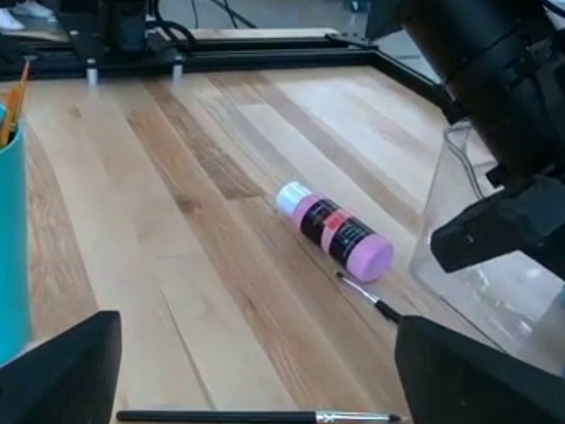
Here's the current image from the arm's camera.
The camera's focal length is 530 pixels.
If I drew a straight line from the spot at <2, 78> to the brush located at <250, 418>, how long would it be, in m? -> 0.496 m
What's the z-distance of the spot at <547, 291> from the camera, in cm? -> 42.6 cm
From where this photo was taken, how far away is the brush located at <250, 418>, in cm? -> 27.6 cm
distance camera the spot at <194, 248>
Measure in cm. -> 39.2 cm
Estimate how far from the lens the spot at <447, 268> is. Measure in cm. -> 26.8 cm
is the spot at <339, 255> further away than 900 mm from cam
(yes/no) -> no
